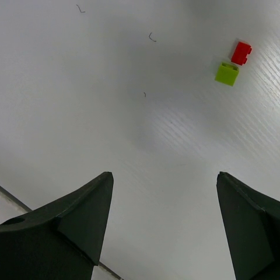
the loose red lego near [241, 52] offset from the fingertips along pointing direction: 3.5 inches.
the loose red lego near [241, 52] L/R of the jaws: Right.
